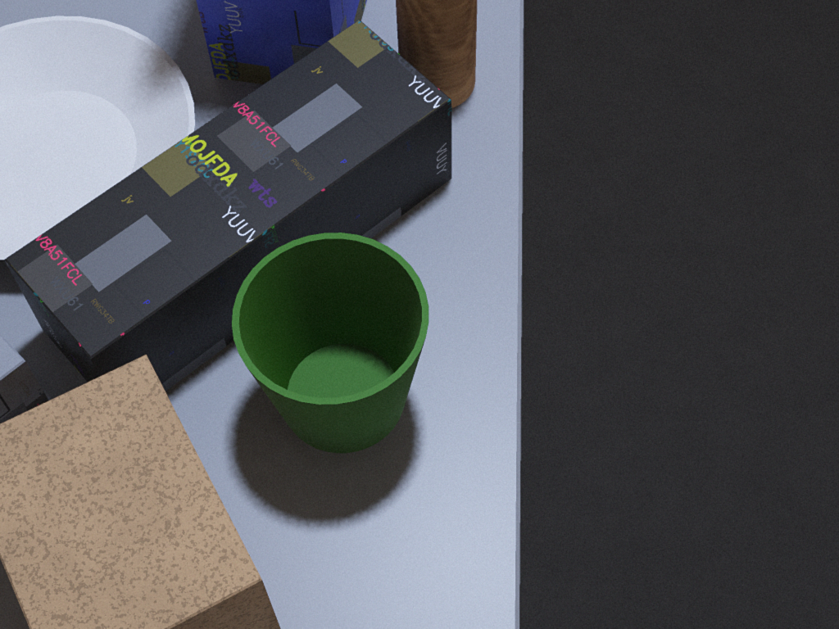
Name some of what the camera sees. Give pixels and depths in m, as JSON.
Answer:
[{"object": "cup", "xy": [333, 337], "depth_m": 0.639}]

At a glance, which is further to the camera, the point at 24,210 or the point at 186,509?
the point at 24,210

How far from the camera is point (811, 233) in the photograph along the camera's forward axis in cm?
175.1

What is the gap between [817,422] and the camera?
1.618 meters

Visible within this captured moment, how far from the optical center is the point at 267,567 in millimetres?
594

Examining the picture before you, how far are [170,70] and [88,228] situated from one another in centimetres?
13.3

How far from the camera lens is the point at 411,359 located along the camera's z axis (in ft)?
1.824

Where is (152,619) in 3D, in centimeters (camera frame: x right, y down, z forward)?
(-10.0, 11.4, 50.6)

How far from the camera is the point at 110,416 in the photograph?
54.8 cm

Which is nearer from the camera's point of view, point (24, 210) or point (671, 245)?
point (24, 210)

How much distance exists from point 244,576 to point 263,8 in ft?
0.980

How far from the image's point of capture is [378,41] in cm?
65.5

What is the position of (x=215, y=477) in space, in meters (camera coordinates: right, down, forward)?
(-0.093, 0.074, 0.615)

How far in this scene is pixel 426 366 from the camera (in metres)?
0.641

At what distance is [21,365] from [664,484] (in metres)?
1.109

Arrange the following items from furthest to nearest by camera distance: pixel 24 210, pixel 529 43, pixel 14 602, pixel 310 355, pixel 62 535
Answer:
pixel 529 43
pixel 24 210
pixel 310 355
pixel 14 602
pixel 62 535

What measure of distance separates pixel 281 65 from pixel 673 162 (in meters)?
1.178

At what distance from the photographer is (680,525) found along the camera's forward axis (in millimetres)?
1558
